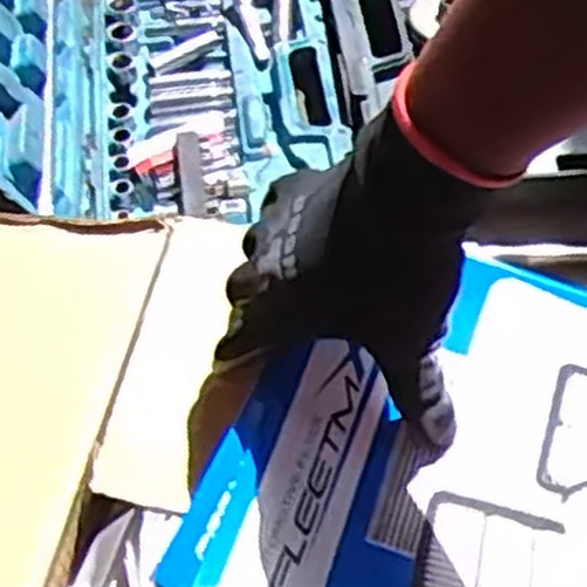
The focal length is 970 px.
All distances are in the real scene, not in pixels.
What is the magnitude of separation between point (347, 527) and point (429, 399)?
0.219 ft

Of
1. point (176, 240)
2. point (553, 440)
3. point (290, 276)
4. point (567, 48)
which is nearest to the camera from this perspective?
point (567, 48)

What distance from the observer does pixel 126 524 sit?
1.610 feet

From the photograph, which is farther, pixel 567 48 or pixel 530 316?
pixel 530 316

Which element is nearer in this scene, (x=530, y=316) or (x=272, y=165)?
(x=530, y=316)

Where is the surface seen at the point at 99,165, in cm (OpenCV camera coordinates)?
(-14.1, -9.4, 71.7)

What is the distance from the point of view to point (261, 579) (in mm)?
420

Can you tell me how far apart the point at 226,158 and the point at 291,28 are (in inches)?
5.91

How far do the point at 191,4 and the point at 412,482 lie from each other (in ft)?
1.701

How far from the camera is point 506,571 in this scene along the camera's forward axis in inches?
17.04

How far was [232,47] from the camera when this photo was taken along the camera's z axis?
0.794 metres

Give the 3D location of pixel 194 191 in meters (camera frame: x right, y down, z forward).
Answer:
(-0.070, -0.072, 0.687)

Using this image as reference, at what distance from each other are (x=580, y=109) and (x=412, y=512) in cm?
20.6

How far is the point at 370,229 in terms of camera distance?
38.6 cm

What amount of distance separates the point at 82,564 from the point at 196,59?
44.3 centimetres

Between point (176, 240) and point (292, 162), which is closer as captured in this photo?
point (176, 240)

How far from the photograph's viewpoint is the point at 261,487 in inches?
17.29

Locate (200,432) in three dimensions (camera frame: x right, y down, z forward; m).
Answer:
(-0.047, 0.071, 0.513)

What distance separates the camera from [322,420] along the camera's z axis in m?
0.455

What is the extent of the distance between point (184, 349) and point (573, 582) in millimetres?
226

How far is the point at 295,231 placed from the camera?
42.5 cm

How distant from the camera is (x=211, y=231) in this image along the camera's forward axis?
0.556m

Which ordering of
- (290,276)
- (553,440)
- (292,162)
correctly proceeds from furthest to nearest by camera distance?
(292,162) → (553,440) → (290,276)
